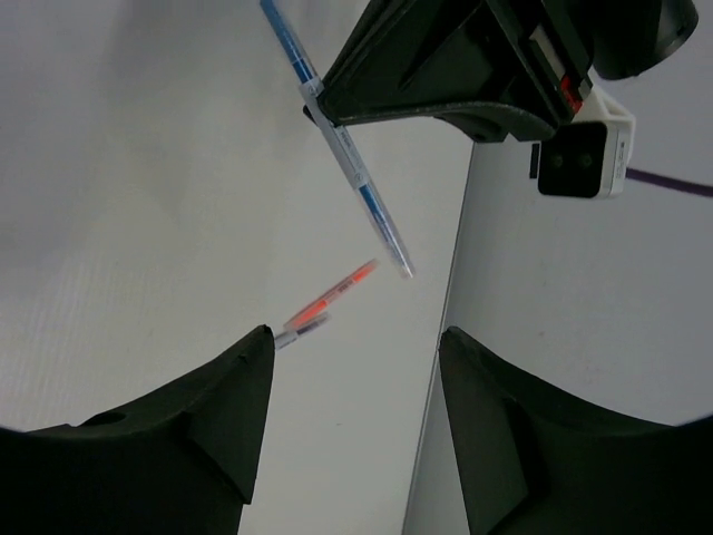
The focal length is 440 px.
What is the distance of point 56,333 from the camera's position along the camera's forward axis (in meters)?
0.27

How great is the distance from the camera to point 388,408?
0.60 m

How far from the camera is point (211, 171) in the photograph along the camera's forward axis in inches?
13.30

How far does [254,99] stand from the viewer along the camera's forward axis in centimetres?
35.9

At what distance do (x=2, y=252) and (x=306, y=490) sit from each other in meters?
0.38

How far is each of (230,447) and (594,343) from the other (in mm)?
645

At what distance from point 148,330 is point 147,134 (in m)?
0.14

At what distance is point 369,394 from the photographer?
21.95 inches

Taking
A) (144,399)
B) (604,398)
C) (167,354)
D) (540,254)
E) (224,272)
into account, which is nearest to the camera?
(144,399)

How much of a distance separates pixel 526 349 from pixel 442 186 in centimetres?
28.4

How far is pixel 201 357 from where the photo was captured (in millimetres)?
355

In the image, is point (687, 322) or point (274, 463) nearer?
point (274, 463)

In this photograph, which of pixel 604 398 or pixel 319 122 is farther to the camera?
pixel 604 398

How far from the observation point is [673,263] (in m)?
0.59

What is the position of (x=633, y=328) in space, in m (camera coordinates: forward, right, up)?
(0.603, 0.373, -0.077)

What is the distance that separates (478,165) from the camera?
756 mm

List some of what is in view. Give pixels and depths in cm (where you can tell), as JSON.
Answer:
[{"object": "clear pen", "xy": [303, 329]}, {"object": "held blue pen", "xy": [345, 156], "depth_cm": 18.8}]

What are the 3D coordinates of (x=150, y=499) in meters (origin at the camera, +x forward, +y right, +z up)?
(0.062, -0.030, -0.032)
